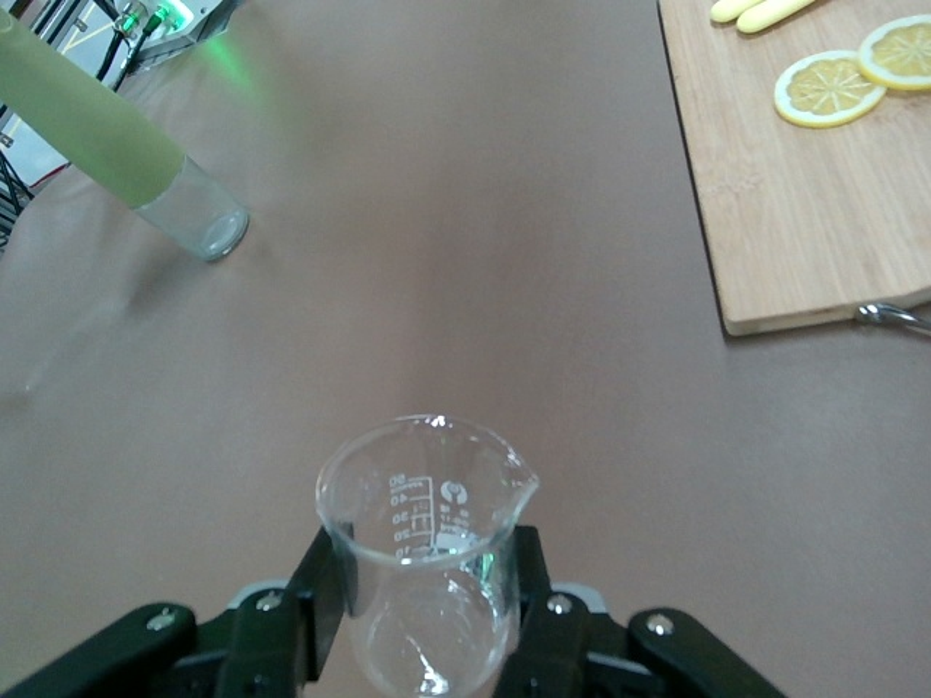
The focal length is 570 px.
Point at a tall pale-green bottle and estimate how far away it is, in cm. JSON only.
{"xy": [109, 131], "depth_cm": 44.7}
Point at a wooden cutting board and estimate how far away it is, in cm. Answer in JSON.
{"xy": [786, 220], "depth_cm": 30.8}
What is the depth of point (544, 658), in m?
0.094
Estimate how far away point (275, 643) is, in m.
0.102
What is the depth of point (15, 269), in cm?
74.4
